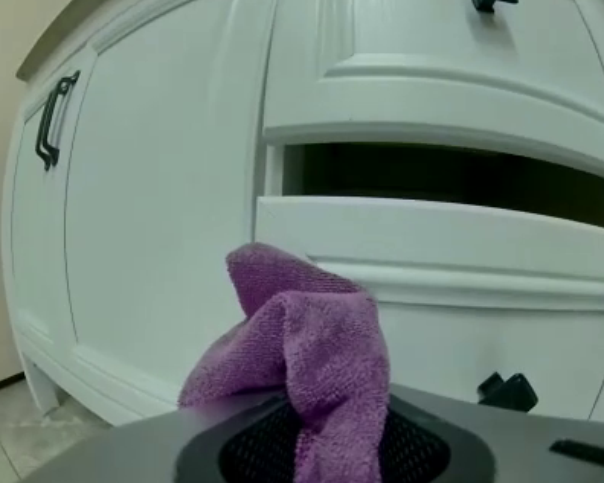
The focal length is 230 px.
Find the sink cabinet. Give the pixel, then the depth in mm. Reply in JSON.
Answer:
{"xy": [160, 218], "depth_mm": 146}

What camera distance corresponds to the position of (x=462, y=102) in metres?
0.090

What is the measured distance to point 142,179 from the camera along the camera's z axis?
0.152 metres

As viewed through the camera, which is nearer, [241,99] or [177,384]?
[241,99]

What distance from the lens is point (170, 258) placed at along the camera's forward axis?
0.475ft

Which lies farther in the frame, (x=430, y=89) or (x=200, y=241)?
(x=200, y=241)

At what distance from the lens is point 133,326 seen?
0.527 ft

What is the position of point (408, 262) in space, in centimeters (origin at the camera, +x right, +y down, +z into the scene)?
(4.9, 0.9, 9.8)

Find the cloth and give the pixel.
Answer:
(313,372)

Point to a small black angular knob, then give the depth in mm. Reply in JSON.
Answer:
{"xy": [507, 390], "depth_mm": 72}

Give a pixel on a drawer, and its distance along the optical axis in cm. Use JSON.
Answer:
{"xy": [453, 264], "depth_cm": 9.3}

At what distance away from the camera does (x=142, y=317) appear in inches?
6.16

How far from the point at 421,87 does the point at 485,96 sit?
3.4 cm

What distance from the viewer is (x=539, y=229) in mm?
81

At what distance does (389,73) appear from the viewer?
0.100 meters

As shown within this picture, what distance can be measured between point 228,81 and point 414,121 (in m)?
0.113

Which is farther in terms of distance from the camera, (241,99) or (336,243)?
(241,99)

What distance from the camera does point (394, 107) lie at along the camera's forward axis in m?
0.099

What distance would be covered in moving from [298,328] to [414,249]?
2.47 inches

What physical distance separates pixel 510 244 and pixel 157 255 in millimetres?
208

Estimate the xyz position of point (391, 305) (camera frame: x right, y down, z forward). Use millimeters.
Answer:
(44, 31, 104)
